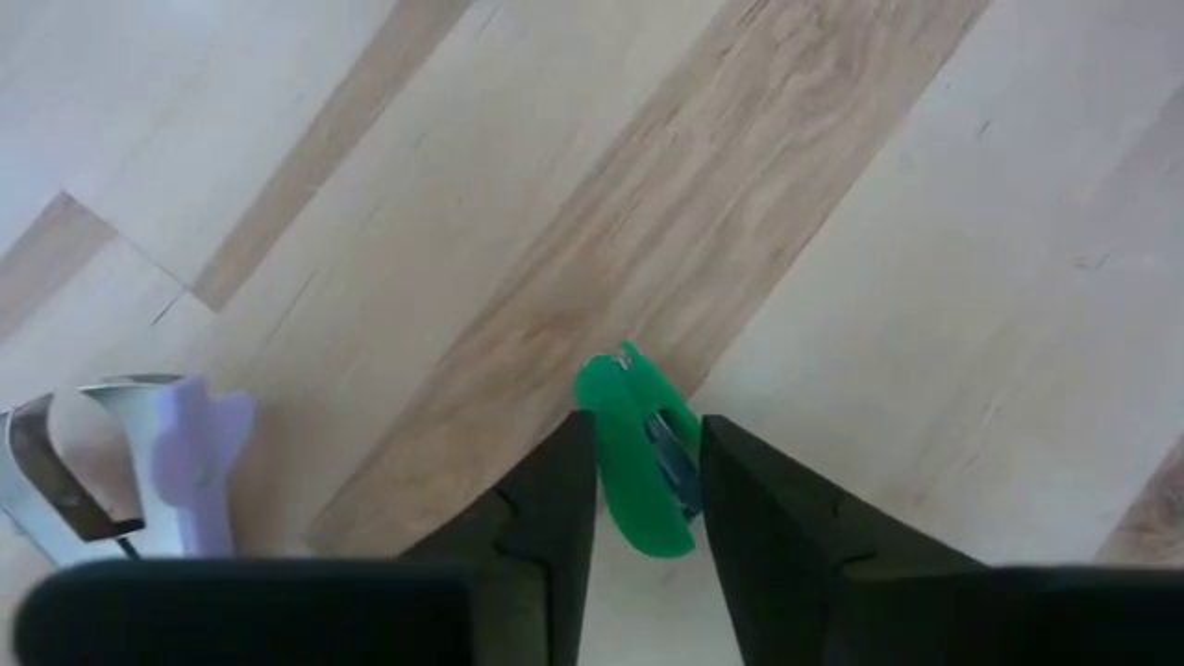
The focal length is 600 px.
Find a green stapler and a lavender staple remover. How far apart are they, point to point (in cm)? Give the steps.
Green stapler: at (633, 459), depth ≈ 10.9 cm
Lavender staple remover: at (139, 456), depth ≈ 10.5 cm
Offset in the image plane ≈ 8.7 cm
Depth offset = 10.9 - 10.5 = 0.4 cm
Total distance = √(offset in the image plane² + depth offset²) = √(8.7² + 0.4²) = 8.7 cm
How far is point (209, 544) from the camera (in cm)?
11.3
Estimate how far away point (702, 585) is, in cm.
12.4
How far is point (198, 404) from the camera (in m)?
0.110
